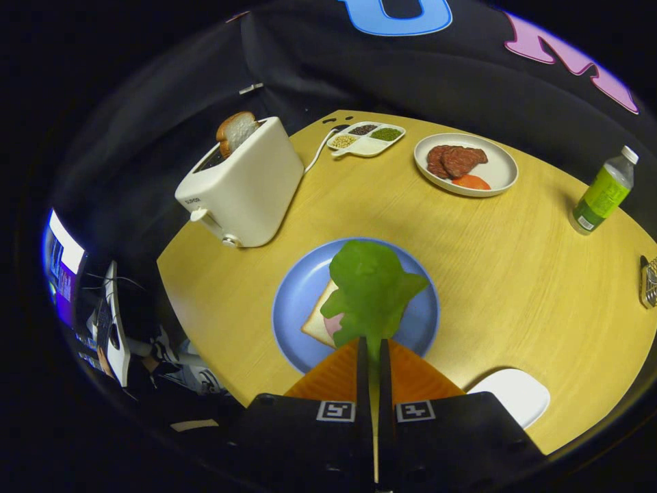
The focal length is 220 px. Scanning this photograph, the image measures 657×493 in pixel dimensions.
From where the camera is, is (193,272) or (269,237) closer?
(269,237)

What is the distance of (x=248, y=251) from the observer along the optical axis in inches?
15.16

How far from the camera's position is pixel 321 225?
0.362m

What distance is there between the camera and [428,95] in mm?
433

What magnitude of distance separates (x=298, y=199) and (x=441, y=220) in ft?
0.853

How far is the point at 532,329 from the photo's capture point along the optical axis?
0.170 m

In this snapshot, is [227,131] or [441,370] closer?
[441,370]

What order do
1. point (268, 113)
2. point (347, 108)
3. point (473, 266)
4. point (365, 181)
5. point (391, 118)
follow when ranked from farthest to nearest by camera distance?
point (268, 113)
point (347, 108)
point (391, 118)
point (365, 181)
point (473, 266)

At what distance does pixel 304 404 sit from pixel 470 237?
12.14 inches

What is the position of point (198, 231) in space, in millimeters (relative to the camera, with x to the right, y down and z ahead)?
(-321, -43, 483)

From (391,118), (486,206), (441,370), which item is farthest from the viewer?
(391,118)

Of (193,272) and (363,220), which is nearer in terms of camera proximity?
(363,220)

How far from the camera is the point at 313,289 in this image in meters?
0.276

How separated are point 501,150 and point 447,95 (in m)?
0.248

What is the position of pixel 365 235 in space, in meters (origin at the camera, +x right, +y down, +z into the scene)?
(0.054, -0.019, 0.325)

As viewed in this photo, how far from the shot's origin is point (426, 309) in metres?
0.222

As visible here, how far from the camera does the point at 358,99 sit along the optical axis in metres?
0.620

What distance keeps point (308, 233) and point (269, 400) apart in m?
0.309

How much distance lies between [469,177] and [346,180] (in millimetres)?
228

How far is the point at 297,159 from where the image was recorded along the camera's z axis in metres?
0.418

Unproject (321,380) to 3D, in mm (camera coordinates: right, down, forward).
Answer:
(-7, 72, 90)

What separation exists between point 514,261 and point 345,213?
27.5cm

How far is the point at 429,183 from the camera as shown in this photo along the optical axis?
349 mm
